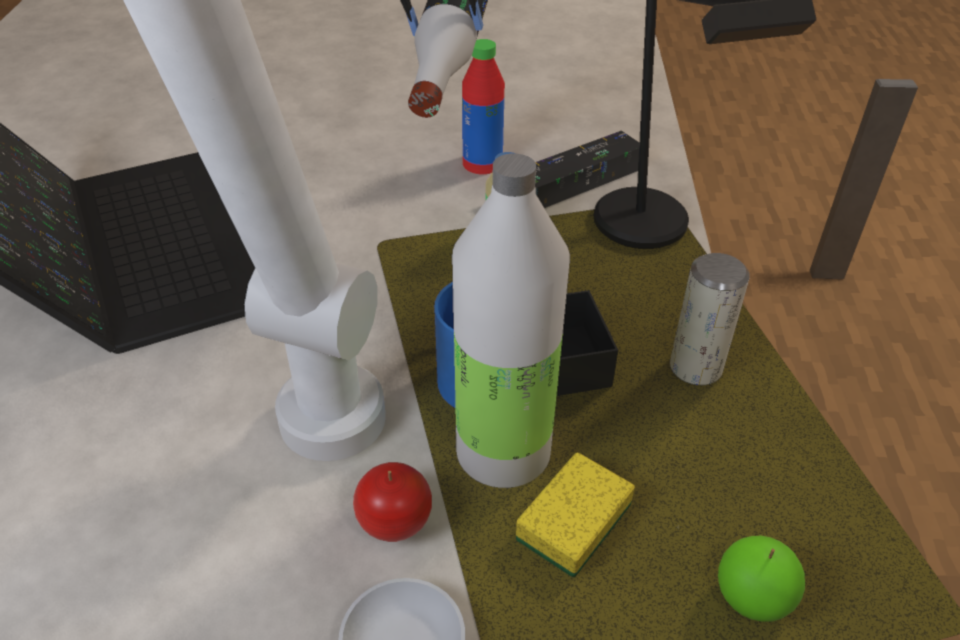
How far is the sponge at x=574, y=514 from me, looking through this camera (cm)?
71.5
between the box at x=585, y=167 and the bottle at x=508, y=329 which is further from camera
box
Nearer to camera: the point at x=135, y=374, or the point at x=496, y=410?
point at x=496, y=410
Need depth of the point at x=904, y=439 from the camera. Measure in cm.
182.1
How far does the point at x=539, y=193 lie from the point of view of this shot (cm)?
106.2
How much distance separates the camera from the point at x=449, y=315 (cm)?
83.9
